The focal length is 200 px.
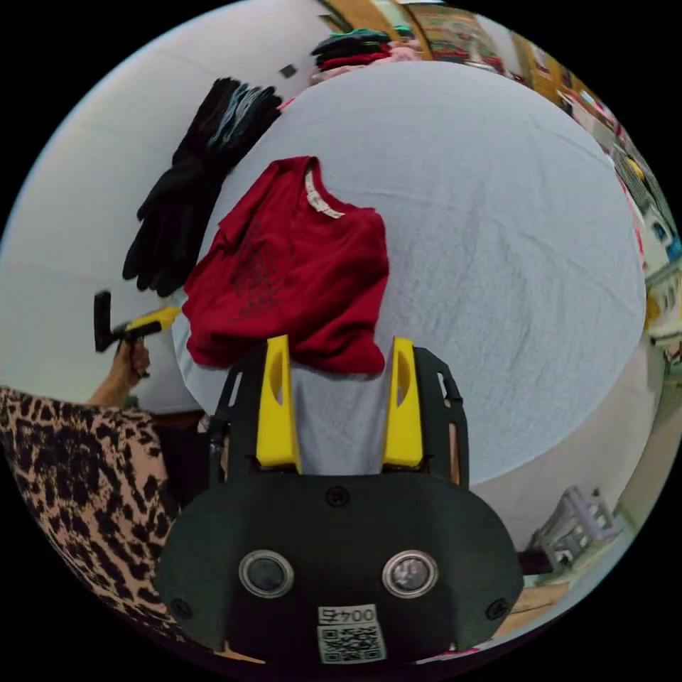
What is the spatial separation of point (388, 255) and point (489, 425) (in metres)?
0.152

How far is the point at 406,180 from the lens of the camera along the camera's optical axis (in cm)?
14.7

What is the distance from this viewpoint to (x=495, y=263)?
4.56 inches

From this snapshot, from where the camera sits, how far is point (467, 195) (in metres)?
0.123

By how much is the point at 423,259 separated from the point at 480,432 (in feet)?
0.443

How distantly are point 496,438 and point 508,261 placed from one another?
0.430 feet

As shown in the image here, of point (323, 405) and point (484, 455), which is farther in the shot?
point (323, 405)

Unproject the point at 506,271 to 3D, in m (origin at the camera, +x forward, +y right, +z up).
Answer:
(0.112, 0.120, 0.057)

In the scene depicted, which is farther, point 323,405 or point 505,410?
point 323,405

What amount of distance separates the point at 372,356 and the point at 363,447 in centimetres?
7.5

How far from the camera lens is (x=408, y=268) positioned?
0.474 ft

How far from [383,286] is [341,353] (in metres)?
0.063

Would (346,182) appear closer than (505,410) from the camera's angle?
No

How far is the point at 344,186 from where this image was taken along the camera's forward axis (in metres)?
0.177

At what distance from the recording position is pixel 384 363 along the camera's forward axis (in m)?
0.144

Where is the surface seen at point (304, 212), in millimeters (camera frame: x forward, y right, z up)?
(193, -44, 154)

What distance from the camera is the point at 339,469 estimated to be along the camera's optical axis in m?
0.159

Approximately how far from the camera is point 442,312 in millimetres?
132

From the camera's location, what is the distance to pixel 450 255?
13.0 cm

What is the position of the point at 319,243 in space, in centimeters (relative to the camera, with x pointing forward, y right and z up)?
(17.9, -2.4, 10.3)
